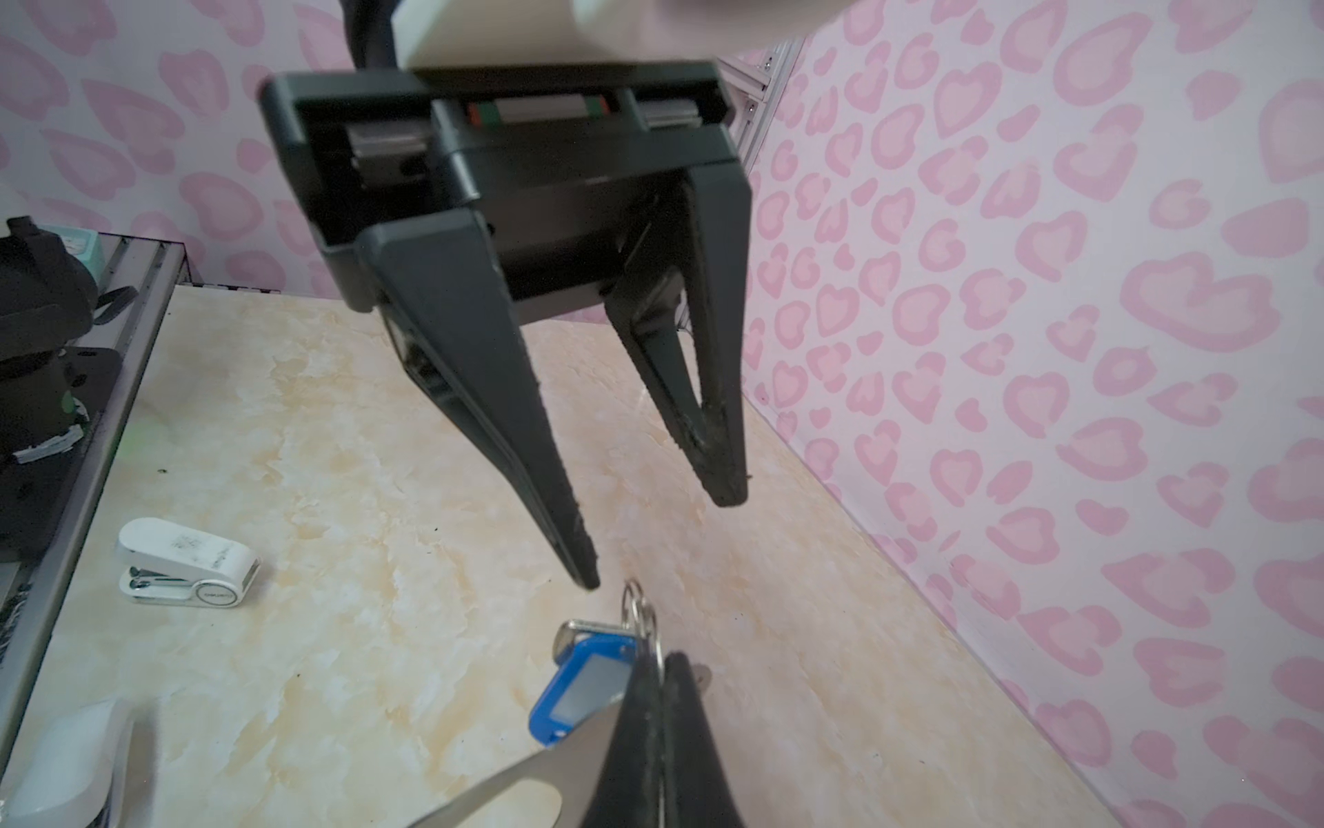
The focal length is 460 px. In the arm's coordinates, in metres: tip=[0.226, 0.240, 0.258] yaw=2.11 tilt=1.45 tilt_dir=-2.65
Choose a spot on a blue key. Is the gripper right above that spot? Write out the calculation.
Blue key: pixel (585, 688)
Going straight down, the gripper lands: below the picture
Offset right in the picture ≈ -0.007 m
Offset up in the picture ≈ 0.011 m
Picture right, in the arm's axes = (cos(yaw), sin(yaw)) = (cos(2.11), sin(2.11)) = (-0.513, 0.858)
Picture up, in the arm's axes = (-sin(yaw), cos(yaw)) = (-0.858, -0.513)
Move = offset right × picture right + offset up × picture up = -0.007 × (-0.513, 0.858) + 0.011 × (-0.858, -0.513) = (-0.006, -0.012) m
Target = tip + move = (0.226, 0.240) + (-0.006, -0.012) = (0.220, 0.228) m
Length of the move = √((-0.006)² + (-0.012)²) = 0.013 m
Lined up (within 0.02 m)? 0.013 < 0.02, so yes
